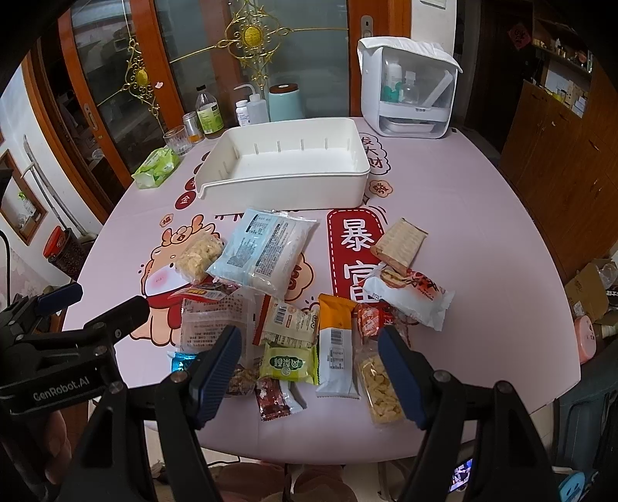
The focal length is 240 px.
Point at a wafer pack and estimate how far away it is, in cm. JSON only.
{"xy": [401, 241], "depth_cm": 33.1}
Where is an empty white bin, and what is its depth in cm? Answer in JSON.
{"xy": [286, 189], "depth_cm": 37.1}
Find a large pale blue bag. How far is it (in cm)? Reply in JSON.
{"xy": [267, 249], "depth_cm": 33.8}
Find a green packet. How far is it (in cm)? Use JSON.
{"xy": [287, 363], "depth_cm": 25.0}
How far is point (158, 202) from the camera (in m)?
0.487
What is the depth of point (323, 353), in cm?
26.0
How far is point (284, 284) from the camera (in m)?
0.321
